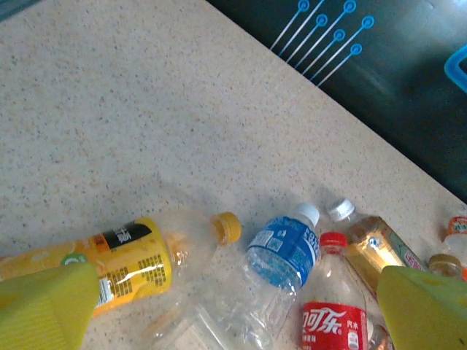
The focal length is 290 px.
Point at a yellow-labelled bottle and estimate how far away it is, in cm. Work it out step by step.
Location: (157, 251)
Edge pixels: (114, 230), (134, 300)
Size in pixels = sqrt((134 - 114)^2 + (300 - 230)^2) = 73 px
Physical size ≈ 5.3 cm
Distance = focal length * physical size / size in pixels = 290 * 5.3 / 73 = 21.1 cm
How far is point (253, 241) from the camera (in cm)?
28.3
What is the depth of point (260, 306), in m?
0.226
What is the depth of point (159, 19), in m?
0.396
